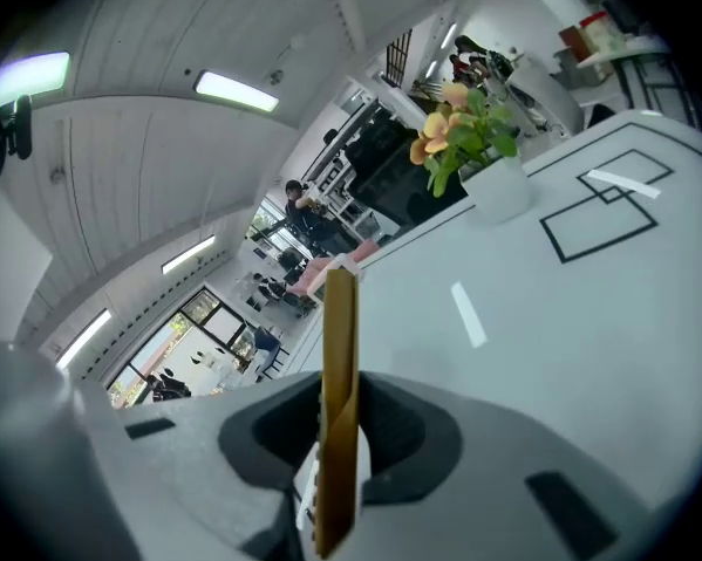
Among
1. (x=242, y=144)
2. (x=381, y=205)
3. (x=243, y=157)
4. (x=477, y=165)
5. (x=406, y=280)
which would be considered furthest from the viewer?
(x=243, y=157)

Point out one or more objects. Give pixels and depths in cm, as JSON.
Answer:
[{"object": "calculator", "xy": [339, 340], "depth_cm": 8.7}]

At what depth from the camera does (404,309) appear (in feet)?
0.719

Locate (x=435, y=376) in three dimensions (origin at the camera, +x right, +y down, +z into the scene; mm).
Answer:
(70, 78, 126)

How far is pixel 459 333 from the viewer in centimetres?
13.6

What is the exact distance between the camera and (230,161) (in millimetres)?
2073

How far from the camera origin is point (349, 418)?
0.076 meters

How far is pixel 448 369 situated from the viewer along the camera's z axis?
122mm

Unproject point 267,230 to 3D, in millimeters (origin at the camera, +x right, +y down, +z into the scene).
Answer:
(-2133, -1312, 4237)

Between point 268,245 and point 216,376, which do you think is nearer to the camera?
point 216,376

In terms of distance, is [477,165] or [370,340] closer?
[477,165]

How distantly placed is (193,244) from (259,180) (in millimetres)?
1813

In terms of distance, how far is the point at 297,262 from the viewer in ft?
14.894

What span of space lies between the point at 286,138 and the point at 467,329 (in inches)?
155.75

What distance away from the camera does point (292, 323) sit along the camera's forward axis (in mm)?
4248

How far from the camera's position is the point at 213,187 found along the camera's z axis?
2.211m

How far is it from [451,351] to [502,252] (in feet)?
0.372

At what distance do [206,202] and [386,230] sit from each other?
2898 millimetres
